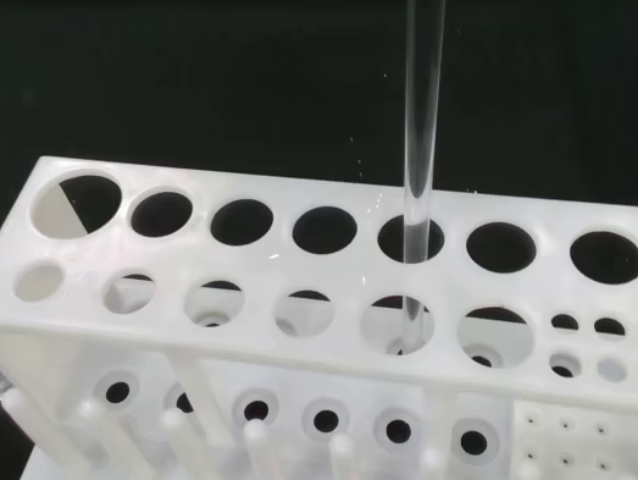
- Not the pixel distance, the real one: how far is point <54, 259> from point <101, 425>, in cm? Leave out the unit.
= 5.6
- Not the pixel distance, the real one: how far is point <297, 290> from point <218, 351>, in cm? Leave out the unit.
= 3.1
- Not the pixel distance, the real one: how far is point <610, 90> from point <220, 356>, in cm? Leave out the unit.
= 27.8
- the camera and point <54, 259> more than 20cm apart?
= yes
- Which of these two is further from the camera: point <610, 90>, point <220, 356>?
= point <610, 90>
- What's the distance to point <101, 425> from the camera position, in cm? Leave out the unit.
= 24.2
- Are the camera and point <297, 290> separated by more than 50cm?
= no
